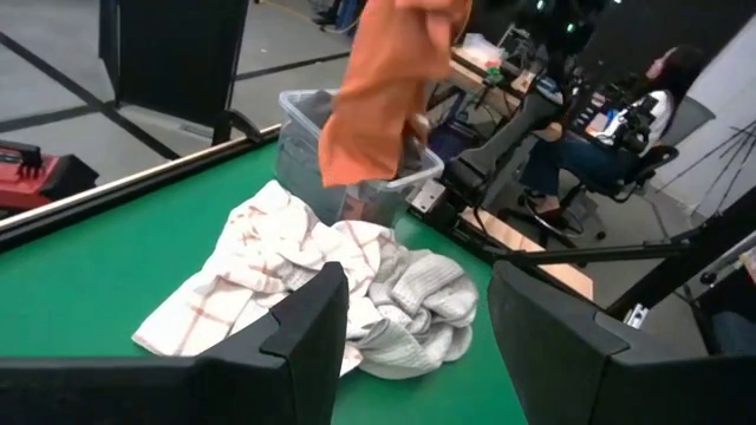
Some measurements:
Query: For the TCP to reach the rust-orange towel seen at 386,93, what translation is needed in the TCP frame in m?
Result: 0.005 m to the left, 0.036 m up and 0.409 m forward to reach the rust-orange towel seen at 386,93.
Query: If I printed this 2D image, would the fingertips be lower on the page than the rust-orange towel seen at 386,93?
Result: Yes.
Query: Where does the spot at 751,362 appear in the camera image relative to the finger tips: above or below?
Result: The spot at 751,362 appears below the finger tips in the camera image.
